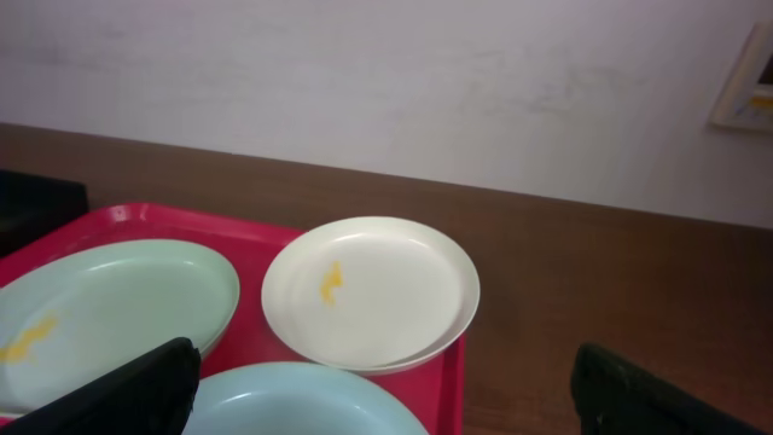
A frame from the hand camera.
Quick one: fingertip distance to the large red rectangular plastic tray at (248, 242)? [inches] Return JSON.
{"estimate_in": 14.4}
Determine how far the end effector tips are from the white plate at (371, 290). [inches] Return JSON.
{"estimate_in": 10.4}
